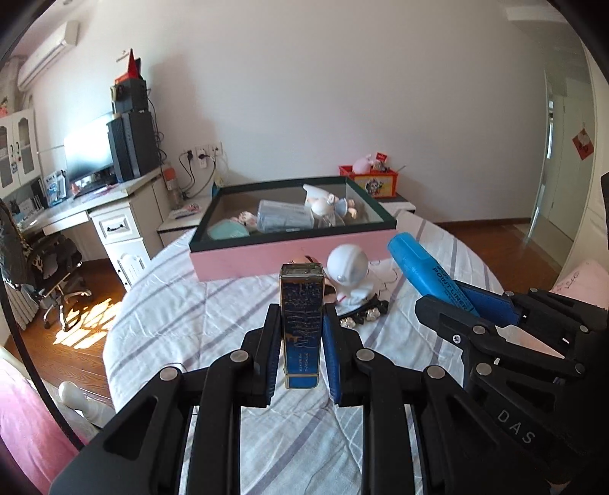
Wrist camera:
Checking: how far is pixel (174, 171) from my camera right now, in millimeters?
Its depth is about 1258mm.
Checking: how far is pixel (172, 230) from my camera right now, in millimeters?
Its depth is about 1134mm.
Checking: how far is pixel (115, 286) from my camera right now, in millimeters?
Its depth is about 1370mm.
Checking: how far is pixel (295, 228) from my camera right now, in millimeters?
Its depth is about 376mm.
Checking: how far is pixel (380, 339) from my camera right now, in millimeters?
Its depth is about 213mm.
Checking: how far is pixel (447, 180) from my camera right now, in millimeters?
Its depth is about 1595mm.
